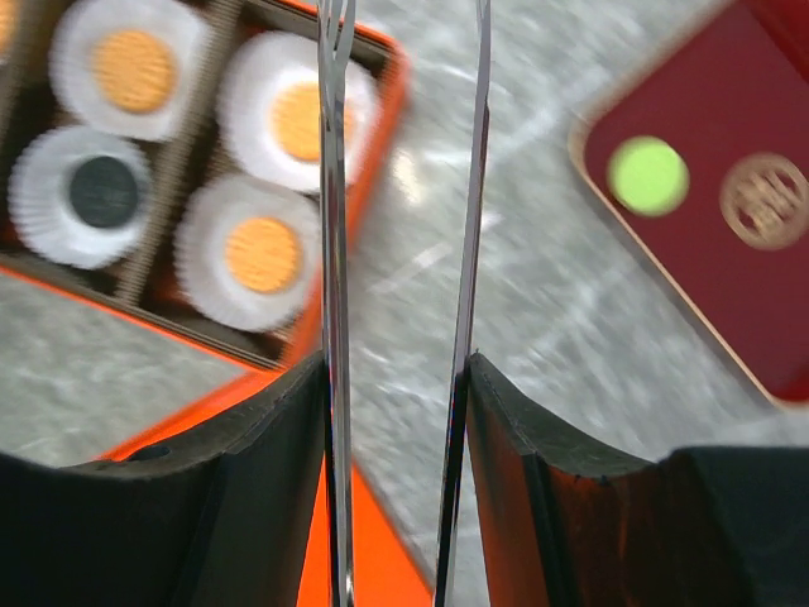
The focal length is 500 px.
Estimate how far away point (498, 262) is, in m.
0.330
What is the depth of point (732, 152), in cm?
31.6
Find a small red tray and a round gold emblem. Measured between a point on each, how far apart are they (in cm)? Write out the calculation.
Small red tray: at (726, 98), depth: about 31.3 cm
Round gold emblem: at (765, 190), depth: about 31.9 cm
Gap across the image: about 6.4 cm
Depth gap = 31.9 - 31.3 = 0.6 cm
Straight-line distance = sqrt(gap across the image^2 + depth gap^2) = sqrt(6.4^2 + 0.6^2) = 6.4 cm
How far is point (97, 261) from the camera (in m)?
0.309
